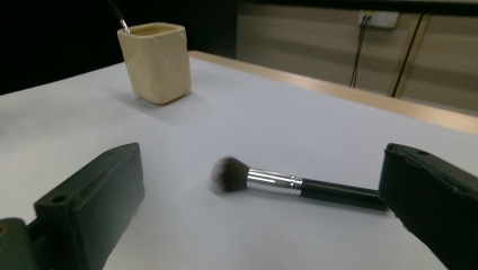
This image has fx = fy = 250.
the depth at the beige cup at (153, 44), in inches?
It's about 13.4 in away.
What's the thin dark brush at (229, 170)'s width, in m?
My estimate is 0.033 m.
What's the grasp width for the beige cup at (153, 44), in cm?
That'd be about 9.6 cm.
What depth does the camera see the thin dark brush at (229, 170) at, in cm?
I'd estimate 23.0 cm.
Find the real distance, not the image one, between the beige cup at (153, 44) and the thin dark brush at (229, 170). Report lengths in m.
~0.222 m
